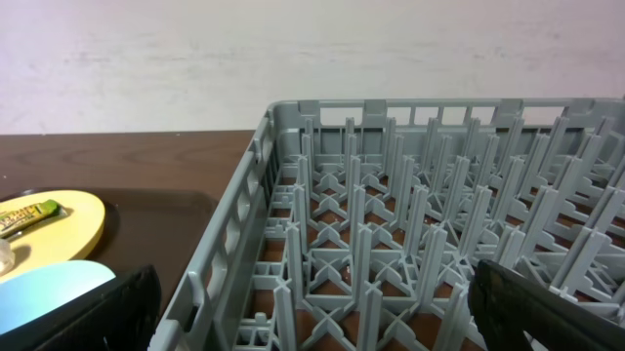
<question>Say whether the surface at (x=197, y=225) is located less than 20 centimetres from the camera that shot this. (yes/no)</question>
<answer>No</answer>
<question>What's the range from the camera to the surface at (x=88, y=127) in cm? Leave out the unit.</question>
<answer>62.1</answer>
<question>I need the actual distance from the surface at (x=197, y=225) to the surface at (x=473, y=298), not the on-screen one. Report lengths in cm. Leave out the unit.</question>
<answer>33.5</answer>
